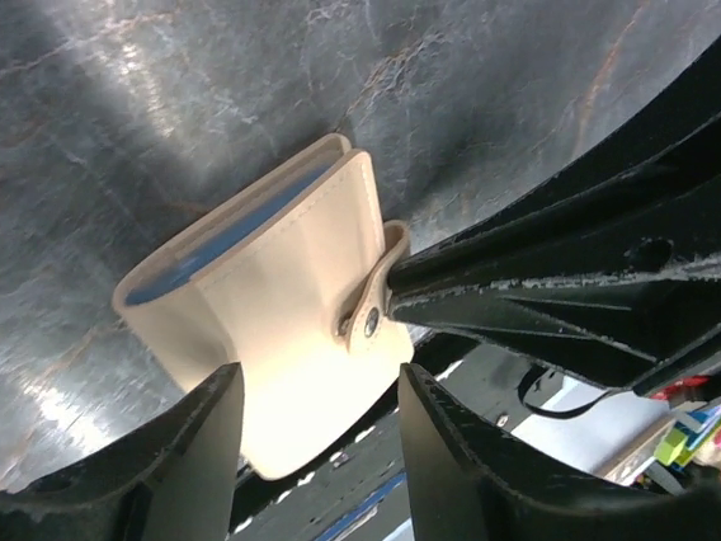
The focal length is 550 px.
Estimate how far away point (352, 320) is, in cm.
17.4
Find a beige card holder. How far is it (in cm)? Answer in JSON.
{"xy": [279, 307], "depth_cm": 15.6}
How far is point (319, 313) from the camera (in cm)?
16.7
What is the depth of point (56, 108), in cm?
11.1
